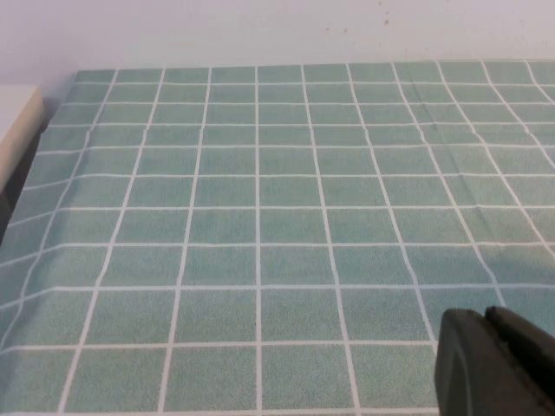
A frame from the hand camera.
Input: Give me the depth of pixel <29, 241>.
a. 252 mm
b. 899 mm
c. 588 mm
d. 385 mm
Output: d
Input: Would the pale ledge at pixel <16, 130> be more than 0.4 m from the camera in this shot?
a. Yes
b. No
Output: a
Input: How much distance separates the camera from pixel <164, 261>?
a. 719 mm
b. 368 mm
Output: b
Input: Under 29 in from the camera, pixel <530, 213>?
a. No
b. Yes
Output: b
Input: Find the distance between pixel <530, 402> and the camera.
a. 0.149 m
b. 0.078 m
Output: b
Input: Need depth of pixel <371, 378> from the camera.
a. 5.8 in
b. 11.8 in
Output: b
